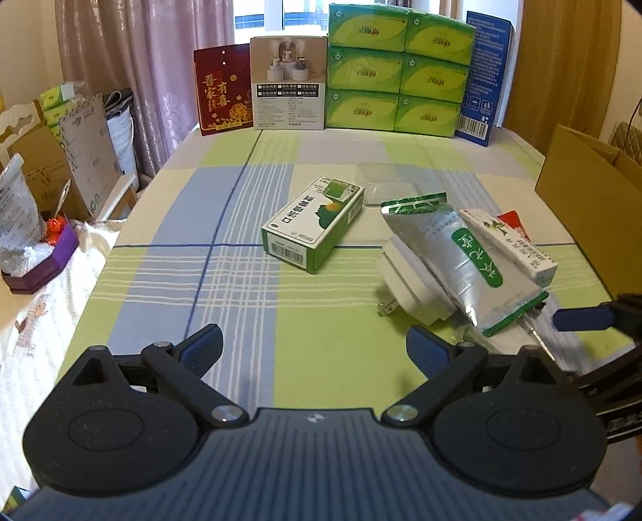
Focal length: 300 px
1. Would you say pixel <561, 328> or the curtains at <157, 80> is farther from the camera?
the curtains at <157, 80>
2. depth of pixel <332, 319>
23.5 centimetres
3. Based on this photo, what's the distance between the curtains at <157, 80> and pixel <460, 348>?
156.9 centimetres
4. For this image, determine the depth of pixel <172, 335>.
21.6 centimetres
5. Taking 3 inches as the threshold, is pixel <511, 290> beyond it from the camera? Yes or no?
yes
